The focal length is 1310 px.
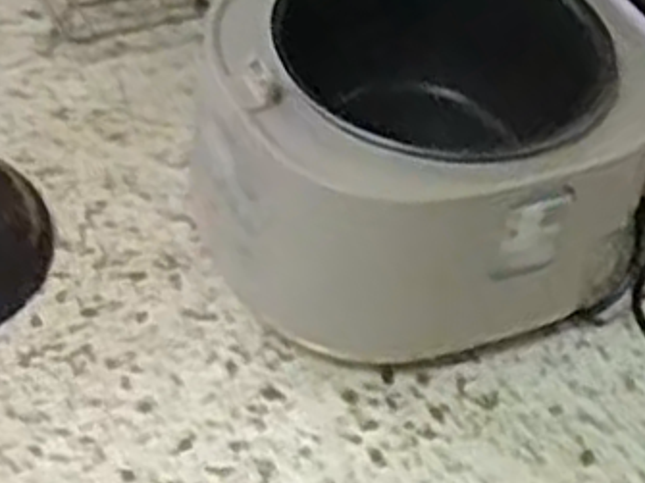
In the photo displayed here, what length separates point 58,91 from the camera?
0.967 meters

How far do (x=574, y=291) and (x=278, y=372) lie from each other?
7.35 inches

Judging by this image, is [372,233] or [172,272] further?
[172,272]

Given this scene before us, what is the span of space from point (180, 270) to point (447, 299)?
0.611ft

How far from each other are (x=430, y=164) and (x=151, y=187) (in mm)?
250

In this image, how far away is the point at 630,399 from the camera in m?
0.825

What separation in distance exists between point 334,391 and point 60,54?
1.181ft

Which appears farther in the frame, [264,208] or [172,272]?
[172,272]

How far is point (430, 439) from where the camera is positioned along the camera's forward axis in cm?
78.8

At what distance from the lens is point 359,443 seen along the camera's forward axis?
780 millimetres

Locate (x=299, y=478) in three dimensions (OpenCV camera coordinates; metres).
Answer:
(-0.014, 0.135, 0.759)

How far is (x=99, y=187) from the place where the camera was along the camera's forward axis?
900 millimetres

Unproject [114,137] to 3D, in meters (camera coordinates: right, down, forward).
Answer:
(-0.149, -0.074, 0.931)

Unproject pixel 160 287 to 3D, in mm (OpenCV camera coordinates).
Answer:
(-103, 29, 837)

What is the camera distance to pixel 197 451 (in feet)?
2.487

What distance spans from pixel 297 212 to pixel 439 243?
3.19 inches

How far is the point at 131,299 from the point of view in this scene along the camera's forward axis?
82.8 cm

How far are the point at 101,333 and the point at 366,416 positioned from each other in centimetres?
17.0

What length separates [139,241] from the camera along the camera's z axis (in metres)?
0.866

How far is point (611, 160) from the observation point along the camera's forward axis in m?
0.740

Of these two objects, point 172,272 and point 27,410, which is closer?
point 27,410
